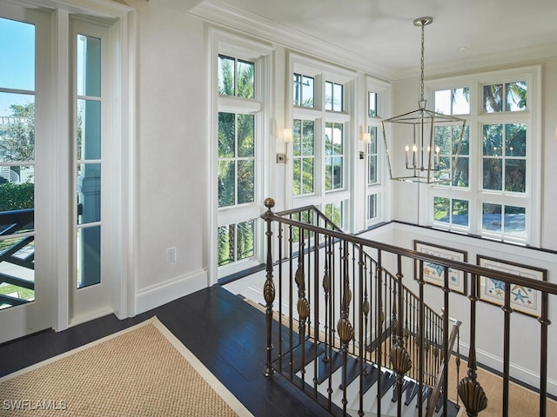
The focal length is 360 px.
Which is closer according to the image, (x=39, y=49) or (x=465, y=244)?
(x=39, y=49)

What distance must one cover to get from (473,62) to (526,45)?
665mm

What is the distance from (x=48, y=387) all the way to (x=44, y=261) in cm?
91

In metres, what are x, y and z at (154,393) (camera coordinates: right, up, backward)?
(-0.67, -1.00, -1.94)

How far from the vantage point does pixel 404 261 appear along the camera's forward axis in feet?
18.8

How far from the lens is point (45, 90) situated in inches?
95.5

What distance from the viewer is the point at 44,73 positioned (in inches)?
95.0

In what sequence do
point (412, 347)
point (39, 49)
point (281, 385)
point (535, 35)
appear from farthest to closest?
point (412, 347)
point (535, 35)
point (39, 49)
point (281, 385)

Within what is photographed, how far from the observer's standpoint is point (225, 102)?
3.35 m

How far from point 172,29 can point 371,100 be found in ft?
11.8

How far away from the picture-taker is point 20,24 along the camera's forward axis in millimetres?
2318

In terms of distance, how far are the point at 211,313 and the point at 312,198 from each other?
210cm

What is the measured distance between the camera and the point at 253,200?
3.83 metres

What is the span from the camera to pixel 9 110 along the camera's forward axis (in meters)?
2.31

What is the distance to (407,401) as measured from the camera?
2734 millimetres

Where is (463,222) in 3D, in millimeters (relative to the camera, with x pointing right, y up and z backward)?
(2776, -216, -5355)

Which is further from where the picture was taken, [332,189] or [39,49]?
[332,189]

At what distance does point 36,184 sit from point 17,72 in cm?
74

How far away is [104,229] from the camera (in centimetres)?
276

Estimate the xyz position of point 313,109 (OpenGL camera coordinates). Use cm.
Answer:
(44, 123, -441)

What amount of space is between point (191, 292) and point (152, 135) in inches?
54.8

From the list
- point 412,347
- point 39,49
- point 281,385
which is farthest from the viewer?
point 412,347

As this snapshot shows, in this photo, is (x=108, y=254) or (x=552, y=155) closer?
(x=108, y=254)
